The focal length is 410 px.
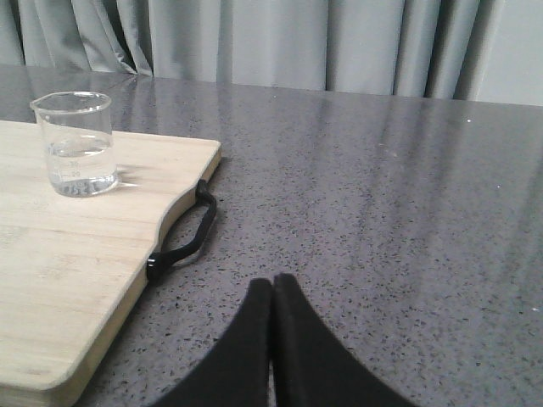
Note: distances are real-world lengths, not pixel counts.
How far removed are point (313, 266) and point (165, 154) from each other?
17.6 centimetres

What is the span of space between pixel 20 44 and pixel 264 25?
1.403ft

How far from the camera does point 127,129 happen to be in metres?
0.475

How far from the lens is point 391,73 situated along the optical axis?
672 millimetres

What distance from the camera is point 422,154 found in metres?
0.447

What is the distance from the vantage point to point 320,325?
88mm

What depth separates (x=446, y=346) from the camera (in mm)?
211

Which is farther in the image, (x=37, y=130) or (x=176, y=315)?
(x=37, y=130)

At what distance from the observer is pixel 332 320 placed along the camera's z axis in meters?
0.223

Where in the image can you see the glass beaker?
(77, 144)

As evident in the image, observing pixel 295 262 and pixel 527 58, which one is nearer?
pixel 295 262

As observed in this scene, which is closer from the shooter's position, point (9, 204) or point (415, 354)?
point (415, 354)

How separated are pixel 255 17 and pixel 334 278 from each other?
1.797ft

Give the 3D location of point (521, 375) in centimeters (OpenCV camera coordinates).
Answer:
(11.7, 8.5, 19.7)

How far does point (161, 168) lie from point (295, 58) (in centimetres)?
41.2

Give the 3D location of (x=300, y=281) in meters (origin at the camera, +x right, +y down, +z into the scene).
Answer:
(0.016, 0.052, 0.248)

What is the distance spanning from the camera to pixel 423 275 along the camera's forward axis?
260 mm

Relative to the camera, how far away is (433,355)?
0.672 feet
